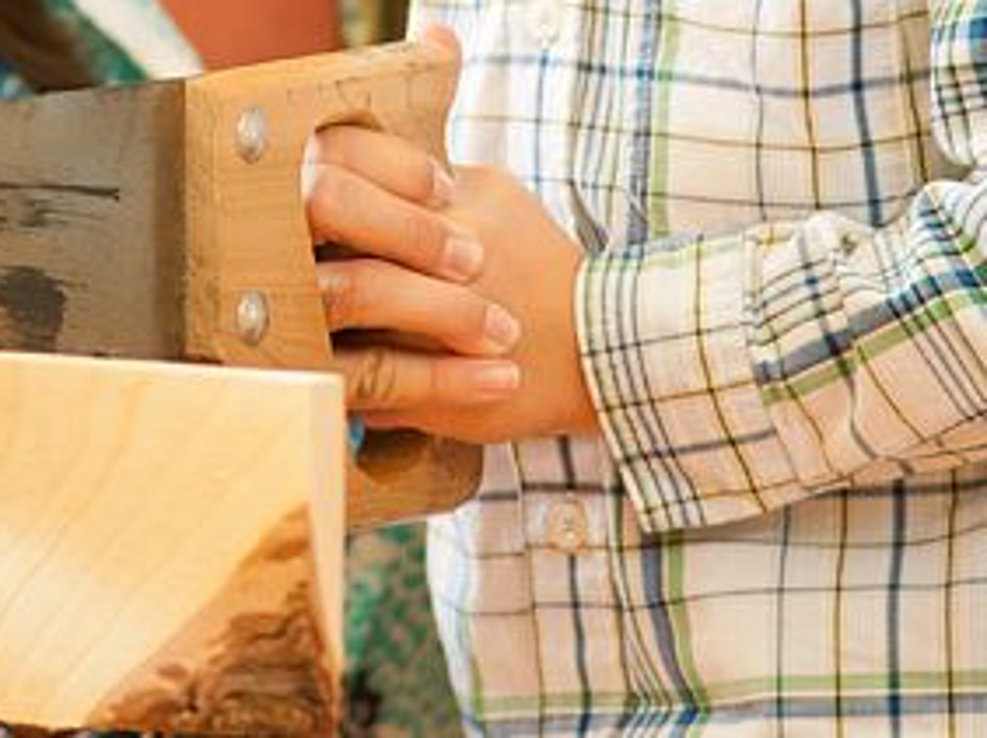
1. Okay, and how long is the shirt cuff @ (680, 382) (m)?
0.09
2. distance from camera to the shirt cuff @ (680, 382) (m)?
1.64
